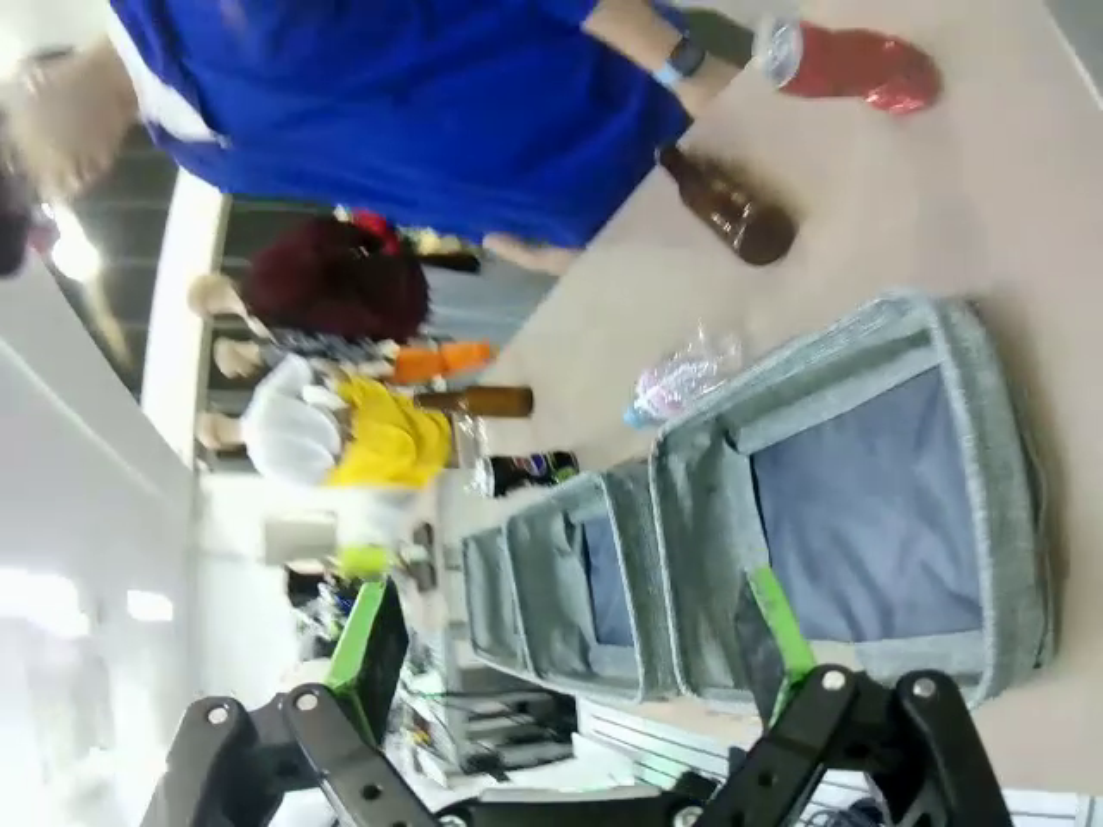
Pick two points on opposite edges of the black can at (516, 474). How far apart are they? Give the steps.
Actual size ≈ 13.8 cm
Edges: (474, 477), (577, 471)
Apparent size = √((577 - 474)² + (477 - 471)²) = 103 px
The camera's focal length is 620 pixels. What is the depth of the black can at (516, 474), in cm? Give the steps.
Distance = focal length · actual size / apparent size = 620 · 13.8 / 103 = 83.1 cm
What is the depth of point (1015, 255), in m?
0.28
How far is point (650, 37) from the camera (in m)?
0.51
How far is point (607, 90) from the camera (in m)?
0.61
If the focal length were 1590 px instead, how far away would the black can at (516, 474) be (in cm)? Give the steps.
Distance = focal length · actual size / apparent size = 1590 · 13.8 / 103 = 213.0 cm
